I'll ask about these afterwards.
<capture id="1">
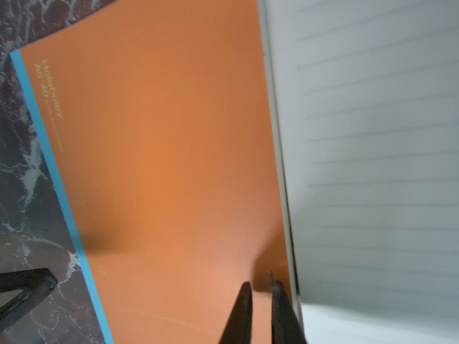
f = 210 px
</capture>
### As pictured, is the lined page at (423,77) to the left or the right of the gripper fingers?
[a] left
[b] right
b

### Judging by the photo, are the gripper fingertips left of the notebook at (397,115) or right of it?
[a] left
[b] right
a

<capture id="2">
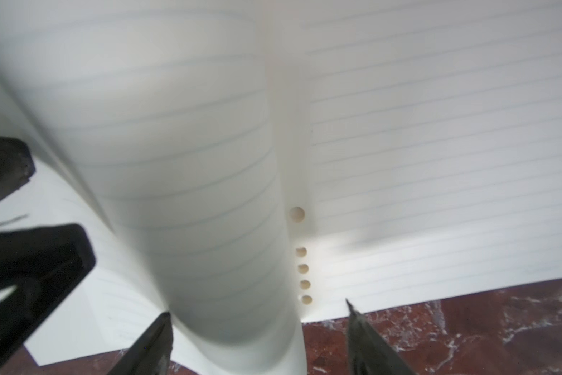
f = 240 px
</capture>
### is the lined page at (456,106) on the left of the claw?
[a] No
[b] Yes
a

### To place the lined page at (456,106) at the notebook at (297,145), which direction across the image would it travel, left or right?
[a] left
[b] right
a

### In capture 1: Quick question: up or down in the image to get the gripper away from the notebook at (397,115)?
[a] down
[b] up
a

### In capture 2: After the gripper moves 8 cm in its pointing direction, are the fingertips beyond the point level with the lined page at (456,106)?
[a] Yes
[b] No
a

